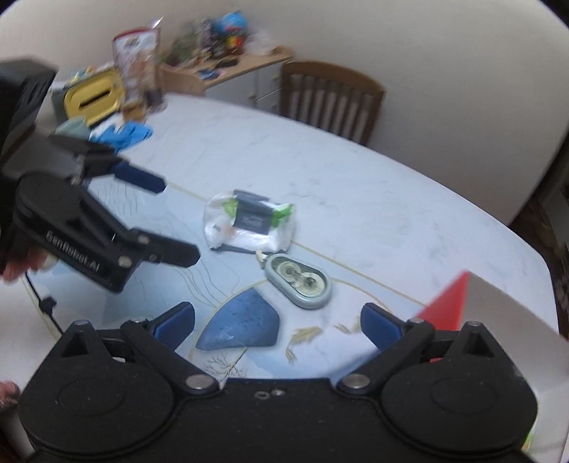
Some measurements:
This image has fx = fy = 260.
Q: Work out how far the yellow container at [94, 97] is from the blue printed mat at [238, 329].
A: From the yellow container at [94, 97] to the blue printed mat at [238, 329] it is 677 mm.
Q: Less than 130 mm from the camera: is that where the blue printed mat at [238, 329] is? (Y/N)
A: N
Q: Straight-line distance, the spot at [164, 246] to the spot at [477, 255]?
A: The actual distance between the spot at [164, 246] and the spot at [477, 255] is close to 449 mm.
